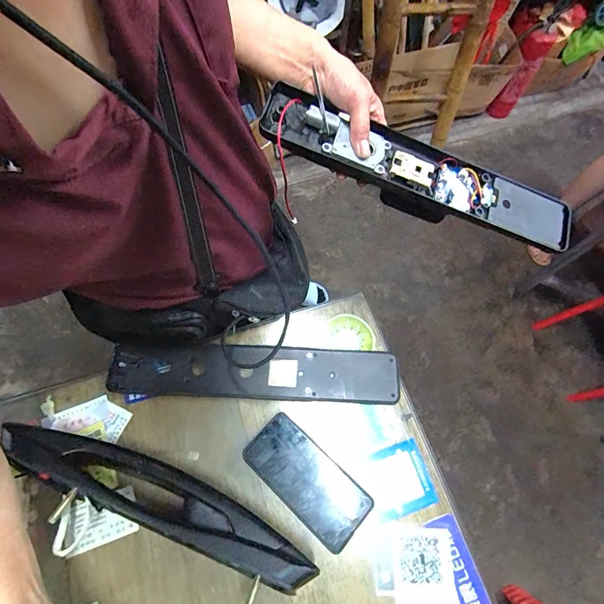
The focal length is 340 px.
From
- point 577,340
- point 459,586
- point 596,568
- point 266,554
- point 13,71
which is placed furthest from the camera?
point 577,340

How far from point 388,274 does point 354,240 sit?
224 mm

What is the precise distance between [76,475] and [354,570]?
0.343m

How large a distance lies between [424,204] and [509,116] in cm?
223.1

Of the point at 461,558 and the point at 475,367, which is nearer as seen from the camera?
the point at 461,558

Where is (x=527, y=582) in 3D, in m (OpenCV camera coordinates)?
(0.705, 0.875, 1.070)

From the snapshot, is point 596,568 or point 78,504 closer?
point 78,504

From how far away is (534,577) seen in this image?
1.083 meters

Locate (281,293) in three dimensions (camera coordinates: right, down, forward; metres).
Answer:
(-0.032, -0.013, 0.524)

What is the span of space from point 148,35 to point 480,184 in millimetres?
401

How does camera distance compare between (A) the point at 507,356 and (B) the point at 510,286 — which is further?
(B) the point at 510,286

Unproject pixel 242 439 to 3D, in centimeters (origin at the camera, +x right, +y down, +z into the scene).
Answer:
(-8.2, 18.7, 46.7)

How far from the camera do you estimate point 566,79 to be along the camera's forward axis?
206.2 centimetres

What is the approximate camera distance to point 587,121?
2.086m

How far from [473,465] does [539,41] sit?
6.916 feet

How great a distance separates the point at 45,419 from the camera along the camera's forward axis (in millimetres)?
474

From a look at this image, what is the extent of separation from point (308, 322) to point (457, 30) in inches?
67.55

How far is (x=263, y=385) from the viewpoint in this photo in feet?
1.600

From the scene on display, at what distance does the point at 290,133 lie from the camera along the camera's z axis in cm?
42.0

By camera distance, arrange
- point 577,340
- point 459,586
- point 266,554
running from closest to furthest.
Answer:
point 266,554, point 459,586, point 577,340

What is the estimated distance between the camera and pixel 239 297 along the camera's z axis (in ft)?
1.583

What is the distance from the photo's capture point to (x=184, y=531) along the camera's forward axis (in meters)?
0.365

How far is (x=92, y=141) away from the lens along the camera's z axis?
0.202 m
